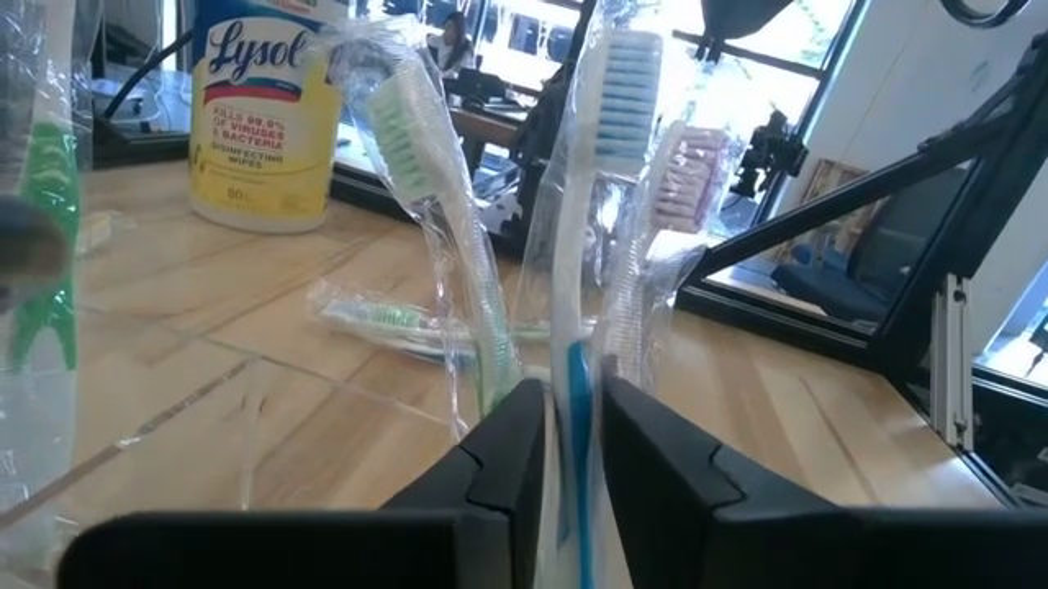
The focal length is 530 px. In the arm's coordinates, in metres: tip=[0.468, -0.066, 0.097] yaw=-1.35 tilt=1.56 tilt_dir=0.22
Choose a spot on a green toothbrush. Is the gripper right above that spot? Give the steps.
Green toothbrush: pixel (410, 139)
Where the gripper would land: (576, 391)
Gap right in the image ≈ -0.048 m
Gap up in the image ≈ 0.026 m
Image right, in the arm's axes = (cos(yaw), sin(yaw)) = (cos(-1.35), sin(-1.35)) = (0.219, -0.976)
Image up, in the arm's axes = (-sin(yaw), cos(yaw)) = (0.976, 0.219)
Move = gap right × image right + gap up × image up = -0.048 × (0.219, -0.976) + 0.026 × (0.976, 0.219) = (0.015, 0.053) m
Goal = tip + move = (0.468, -0.066) + (0.015, 0.053) = (0.483, -0.013) m
Distance to move = √(0.015² + 0.053²) = 0.055 m
Lined up (within 0.02 m)? 0.055 ≥ 0.02, so no
